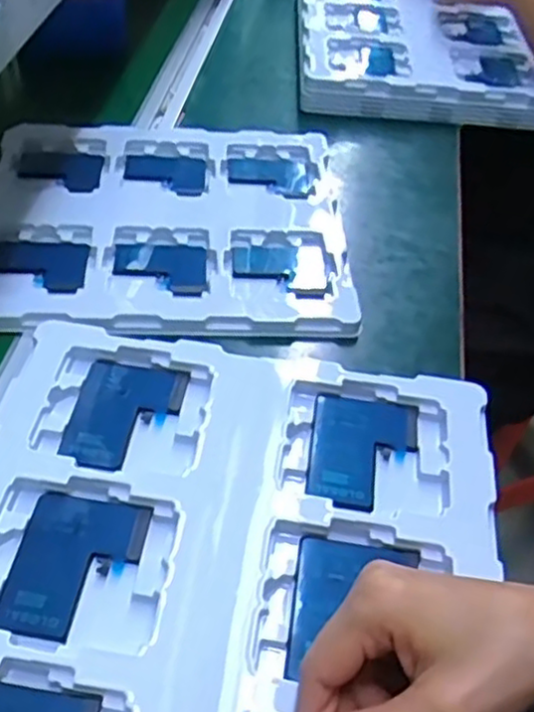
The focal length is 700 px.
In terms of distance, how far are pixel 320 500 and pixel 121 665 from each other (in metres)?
0.132

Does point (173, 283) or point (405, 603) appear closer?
point (405, 603)

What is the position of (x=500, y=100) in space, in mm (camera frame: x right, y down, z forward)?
(244, -266, 788)

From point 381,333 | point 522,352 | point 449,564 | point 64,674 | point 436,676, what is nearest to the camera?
point 436,676

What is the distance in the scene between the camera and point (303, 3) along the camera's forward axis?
916 millimetres

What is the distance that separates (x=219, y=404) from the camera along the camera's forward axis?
40.7cm

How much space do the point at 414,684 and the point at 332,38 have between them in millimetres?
743

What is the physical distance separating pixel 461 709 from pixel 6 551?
22.3cm

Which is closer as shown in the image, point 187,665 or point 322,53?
point 187,665

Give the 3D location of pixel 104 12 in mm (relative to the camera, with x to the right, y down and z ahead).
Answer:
(-181, -379, 817)

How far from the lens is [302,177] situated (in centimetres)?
68.2

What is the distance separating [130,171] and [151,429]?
13.88 inches

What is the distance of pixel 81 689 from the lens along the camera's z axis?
293 mm

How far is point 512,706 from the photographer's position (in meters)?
0.253

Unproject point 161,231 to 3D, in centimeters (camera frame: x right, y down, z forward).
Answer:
(-9.1, -10.6, 61.5)

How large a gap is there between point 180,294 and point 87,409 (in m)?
0.184

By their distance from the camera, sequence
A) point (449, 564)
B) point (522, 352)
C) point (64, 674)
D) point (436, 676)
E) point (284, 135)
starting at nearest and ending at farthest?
point (436, 676), point (64, 674), point (449, 564), point (284, 135), point (522, 352)

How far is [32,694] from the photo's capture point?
0.293m

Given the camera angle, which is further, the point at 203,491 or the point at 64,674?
the point at 203,491

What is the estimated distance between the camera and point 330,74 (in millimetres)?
781

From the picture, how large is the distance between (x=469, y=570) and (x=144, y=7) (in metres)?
0.786

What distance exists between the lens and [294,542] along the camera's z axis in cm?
35.8

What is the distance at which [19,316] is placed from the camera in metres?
0.527
